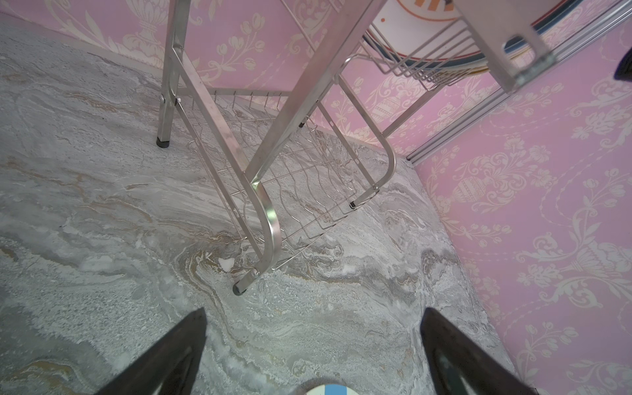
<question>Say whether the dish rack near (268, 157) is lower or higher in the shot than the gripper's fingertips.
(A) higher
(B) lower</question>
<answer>A</answer>
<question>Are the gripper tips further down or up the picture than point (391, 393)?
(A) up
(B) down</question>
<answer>A</answer>
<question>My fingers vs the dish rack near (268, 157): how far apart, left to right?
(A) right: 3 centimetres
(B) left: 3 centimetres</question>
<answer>B</answer>
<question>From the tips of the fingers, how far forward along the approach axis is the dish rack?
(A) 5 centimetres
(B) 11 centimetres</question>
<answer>B</answer>
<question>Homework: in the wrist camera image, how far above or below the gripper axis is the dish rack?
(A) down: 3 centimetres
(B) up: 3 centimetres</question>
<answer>B</answer>
